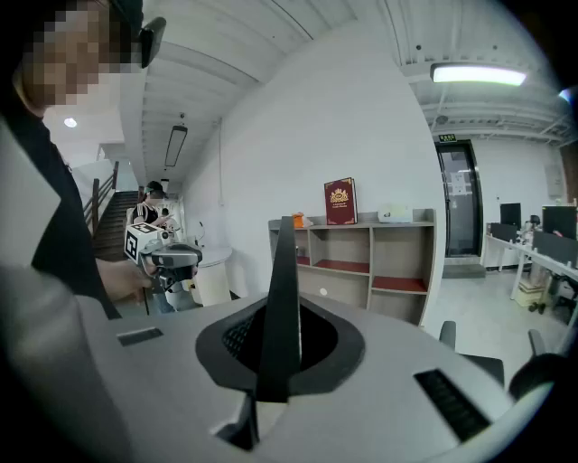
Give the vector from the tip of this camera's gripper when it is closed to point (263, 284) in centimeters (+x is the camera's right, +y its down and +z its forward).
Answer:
(-22.2, 49.0, 113.6)

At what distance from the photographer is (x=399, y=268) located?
0.543 m

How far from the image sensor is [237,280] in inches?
62.95

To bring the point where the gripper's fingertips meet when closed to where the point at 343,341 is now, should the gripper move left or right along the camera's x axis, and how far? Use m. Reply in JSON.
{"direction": "right", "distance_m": 0.030}

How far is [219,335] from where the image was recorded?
0.151 feet

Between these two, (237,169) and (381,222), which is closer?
(381,222)

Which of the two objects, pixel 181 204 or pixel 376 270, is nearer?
pixel 376 270

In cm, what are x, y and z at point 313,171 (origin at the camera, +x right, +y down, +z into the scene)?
(16.3, -34.4, 78.8)

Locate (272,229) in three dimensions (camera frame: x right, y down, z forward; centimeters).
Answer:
(-9.7, 0.9, 89.1)

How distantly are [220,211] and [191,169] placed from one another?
2.064 meters

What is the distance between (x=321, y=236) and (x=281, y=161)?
61.1cm

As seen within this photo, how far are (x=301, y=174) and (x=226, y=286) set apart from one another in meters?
1.240

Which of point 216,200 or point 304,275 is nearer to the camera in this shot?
point 304,275

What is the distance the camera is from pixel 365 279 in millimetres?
664

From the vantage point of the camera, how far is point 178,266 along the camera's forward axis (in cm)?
22.5

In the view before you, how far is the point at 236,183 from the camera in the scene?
1.374 meters

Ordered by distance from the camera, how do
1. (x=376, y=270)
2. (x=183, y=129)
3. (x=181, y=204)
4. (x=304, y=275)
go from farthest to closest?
(x=181, y=204), (x=183, y=129), (x=304, y=275), (x=376, y=270)

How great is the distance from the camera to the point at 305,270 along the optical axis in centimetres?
92.5

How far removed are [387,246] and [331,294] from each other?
0.457 meters

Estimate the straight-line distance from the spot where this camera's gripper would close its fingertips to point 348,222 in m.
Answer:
0.600

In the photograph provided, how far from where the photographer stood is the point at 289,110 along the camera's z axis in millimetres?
837

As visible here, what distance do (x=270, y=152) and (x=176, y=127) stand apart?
1.283 m

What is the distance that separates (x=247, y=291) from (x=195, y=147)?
106.49 inches

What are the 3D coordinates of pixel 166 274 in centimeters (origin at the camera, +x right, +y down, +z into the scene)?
(-27.5, 10.7, 24.3)

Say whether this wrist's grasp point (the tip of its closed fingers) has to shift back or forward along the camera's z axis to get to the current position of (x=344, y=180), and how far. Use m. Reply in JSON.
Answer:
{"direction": "forward", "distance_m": 0.503}

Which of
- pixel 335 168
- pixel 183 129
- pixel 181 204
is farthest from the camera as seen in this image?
pixel 181 204

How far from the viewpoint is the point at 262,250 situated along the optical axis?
3.893 ft
